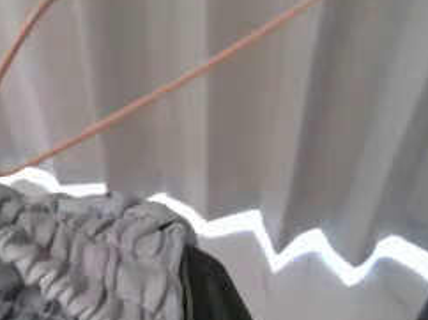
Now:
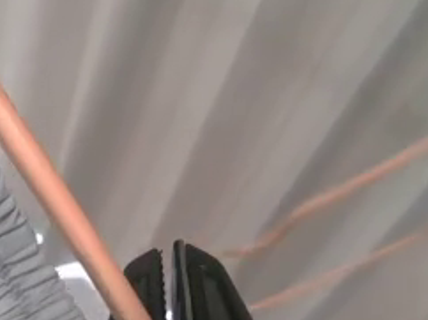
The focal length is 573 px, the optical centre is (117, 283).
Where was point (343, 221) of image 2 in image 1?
[398, 27]
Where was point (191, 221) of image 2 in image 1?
[239, 100]
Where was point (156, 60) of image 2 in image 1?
out of view
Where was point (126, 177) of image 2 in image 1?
[160, 83]
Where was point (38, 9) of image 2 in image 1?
out of view
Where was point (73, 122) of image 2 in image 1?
[89, 50]
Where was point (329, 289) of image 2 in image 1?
[412, 111]
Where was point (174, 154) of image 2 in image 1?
[194, 36]
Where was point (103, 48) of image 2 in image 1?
out of view
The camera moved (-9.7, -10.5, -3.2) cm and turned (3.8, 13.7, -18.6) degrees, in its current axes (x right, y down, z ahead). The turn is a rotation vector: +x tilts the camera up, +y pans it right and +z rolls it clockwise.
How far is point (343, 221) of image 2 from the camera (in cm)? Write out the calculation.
In image 1: (398, 27)
Lens distortion: too large to triangulate
Depth by eye ≈ 104.5 cm
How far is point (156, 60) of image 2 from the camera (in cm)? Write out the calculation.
In image 1: out of view, so can't triangulate
Depth by eye ≈ 105.4 cm
